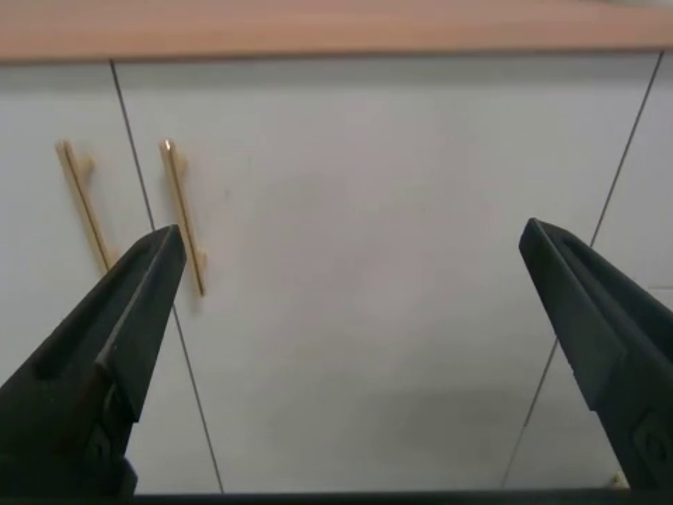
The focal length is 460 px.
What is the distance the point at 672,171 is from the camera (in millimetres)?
362

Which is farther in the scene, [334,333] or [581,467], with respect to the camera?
[581,467]

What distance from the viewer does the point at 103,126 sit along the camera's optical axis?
32.2 cm

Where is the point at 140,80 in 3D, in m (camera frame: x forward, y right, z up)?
(0.304, -0.133, 0.117)

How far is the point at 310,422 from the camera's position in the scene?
0.541 metres

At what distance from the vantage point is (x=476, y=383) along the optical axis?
505mm

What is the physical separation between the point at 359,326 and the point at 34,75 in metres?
0.333

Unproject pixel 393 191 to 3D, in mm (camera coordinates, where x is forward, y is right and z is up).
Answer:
(362, 44, 48)

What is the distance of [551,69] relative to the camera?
0.313m

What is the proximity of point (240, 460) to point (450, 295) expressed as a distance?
366 mm

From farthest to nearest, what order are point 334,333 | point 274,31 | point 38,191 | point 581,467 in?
point 581,467
point 334,333
point 38,191
point 274,31

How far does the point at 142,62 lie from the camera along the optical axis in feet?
0.976

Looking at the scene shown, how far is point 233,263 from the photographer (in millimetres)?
397

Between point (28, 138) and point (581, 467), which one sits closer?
point (28, 138)

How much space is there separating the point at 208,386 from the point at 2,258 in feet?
0.772

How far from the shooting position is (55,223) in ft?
1.201

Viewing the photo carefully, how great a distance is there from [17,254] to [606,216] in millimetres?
504

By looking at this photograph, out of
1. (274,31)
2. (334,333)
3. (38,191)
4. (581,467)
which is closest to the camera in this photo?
(274,31)

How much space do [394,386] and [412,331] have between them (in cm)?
8.6

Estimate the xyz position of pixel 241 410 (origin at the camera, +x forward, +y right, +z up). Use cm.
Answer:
(52.2, -11.0, -18.4)

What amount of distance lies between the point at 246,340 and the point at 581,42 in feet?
1.218

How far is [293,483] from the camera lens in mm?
624

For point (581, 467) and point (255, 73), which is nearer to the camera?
point (255, 73)
